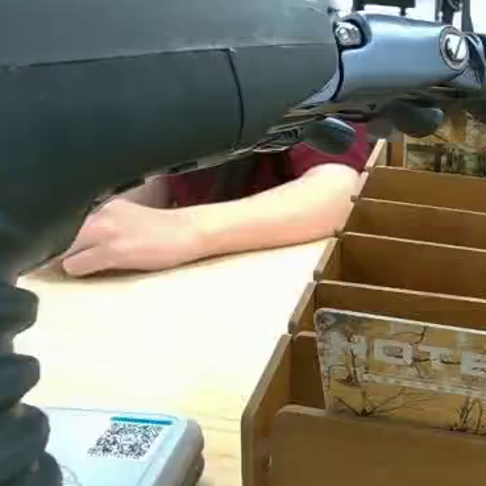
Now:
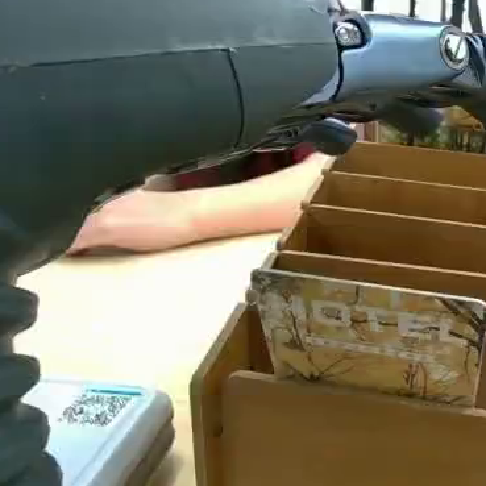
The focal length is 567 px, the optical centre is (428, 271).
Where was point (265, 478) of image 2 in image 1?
out of view
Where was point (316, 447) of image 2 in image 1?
[368, 482]
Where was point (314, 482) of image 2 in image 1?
out of view
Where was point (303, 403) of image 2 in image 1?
[356, 439]
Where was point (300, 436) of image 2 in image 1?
[352, 472]
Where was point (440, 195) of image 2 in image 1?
[471, 223]
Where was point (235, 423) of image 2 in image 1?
[284, 458]
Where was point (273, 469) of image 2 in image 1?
out of view
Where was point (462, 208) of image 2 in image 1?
out of view
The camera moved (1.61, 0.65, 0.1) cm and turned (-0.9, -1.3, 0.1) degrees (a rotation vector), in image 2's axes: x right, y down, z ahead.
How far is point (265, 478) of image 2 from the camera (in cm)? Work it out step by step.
Match in image 1: out of view, so can't triangulate
Depth by eye ≈ 14.7 cm
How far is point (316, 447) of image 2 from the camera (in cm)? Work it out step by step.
Match in image 1: (368, 482)
Lens distortion: small
With the camera's turn undone = (368, 482) rotated by (0.9, 1.3, -0.1) degrees = (382, 472)
Shift in x = 382 - 316 = 66 px
Pixels from centre = 382 - 428 = -46 px
Depth = (focal length * move right - pixels from centre * move ahead) / shift = (567 * 1.61 - (-46) * 0.1) / 66 = (912.87 - (-4.6)) / 66 = 917.47 / 66 = 13.9 cm
